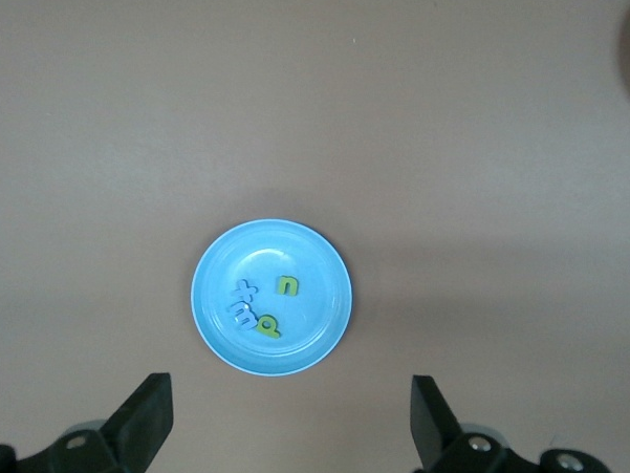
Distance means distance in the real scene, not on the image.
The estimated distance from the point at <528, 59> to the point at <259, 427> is 595mm.
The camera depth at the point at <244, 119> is 511mm.
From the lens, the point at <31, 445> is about 534mm away.
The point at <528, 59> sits 515mm from the camera.
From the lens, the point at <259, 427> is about 541mm away.
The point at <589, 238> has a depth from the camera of 534mm.
